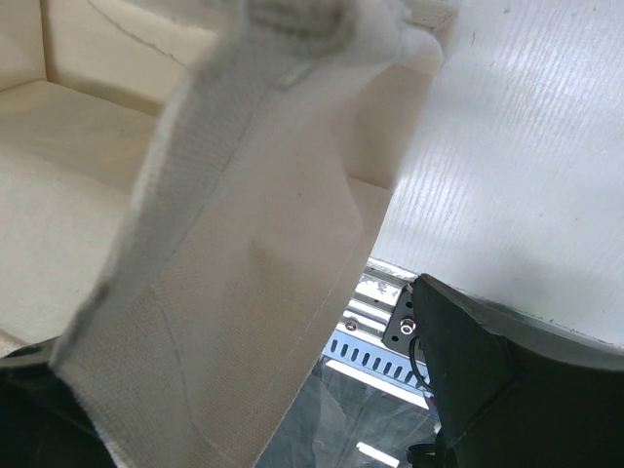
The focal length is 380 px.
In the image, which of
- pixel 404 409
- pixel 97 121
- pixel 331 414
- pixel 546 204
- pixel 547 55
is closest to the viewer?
pixel 547 55

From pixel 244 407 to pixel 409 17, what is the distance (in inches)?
9.02

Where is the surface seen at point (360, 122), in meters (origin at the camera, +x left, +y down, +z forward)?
(-0.032, -0.079, 0.261)

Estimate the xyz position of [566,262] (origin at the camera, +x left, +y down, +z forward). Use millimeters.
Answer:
(-177, 18, 262)

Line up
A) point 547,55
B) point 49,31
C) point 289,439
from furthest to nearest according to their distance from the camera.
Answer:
point 289,439, point 49,31, point 547,55

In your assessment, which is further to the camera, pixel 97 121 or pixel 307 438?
pixel 307 438

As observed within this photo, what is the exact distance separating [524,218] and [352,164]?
0.407 ft

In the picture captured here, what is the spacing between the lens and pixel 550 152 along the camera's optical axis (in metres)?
0.236

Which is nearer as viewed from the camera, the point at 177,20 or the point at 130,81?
the point at 177,20

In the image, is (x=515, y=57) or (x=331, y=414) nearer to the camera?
(x=515, y=57)

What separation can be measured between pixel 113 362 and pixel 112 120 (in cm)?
26.5

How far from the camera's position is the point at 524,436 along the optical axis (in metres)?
0.075

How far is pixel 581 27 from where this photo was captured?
20.4 cm

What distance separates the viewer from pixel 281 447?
485mm

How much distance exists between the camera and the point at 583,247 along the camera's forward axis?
0.832 ft

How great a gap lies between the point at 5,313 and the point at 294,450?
1.352 ft

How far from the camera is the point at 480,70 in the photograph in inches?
9.04

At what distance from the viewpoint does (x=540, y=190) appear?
247mm

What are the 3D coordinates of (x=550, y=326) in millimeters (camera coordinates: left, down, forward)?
(-180, 68, 286)

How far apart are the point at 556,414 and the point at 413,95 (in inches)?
8.65

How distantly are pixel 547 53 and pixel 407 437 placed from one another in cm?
36.5

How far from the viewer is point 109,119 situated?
293 millimetres

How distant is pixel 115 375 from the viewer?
8.3cm
